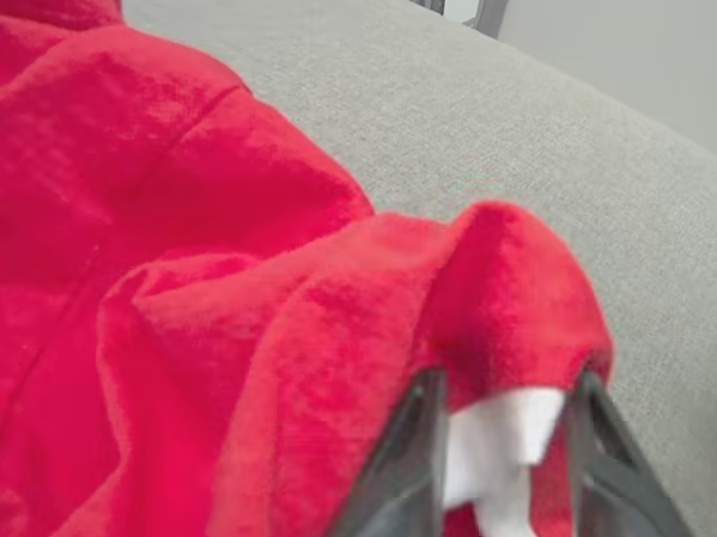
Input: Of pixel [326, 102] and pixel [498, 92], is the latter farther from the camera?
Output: Yep
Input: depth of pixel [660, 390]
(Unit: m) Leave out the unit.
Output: 0.231
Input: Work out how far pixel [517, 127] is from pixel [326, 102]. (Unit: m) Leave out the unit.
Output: 0.130
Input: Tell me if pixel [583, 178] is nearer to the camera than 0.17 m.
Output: Nope
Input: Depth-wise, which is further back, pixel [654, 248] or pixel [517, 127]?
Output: pixel [517, 127]
